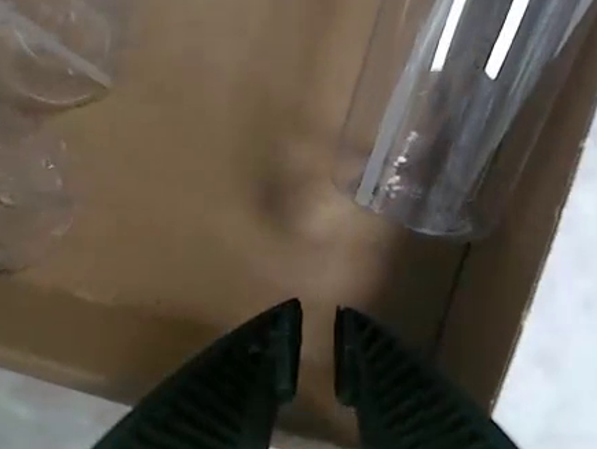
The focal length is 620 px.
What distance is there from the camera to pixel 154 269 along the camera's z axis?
0.587ft

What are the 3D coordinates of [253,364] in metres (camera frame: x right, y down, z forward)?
(-0.009, 0.027, 0.117)

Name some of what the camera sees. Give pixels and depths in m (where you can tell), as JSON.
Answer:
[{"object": "clear bottle", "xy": [486, 52]}, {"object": "cardboard box", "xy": [213, 164], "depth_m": 0.181}]

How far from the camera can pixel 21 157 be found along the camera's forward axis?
18.2 cm

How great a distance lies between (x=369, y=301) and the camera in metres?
0.176

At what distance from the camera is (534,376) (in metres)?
0.174

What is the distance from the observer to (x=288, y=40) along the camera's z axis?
18.2 cm

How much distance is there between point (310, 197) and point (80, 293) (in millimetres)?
70

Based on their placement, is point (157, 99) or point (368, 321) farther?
point (157, 99)

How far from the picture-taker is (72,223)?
0.593 feet

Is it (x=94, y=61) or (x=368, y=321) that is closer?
(x=368, y=321)

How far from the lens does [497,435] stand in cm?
9.3

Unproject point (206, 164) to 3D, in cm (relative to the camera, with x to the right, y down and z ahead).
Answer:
(-2.6, -1.7, 18.1)

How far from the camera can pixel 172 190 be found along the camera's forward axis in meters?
0.180

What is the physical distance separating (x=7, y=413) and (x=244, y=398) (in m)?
0.102

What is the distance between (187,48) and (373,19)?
5.4 cm

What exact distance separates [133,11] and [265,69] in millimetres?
40
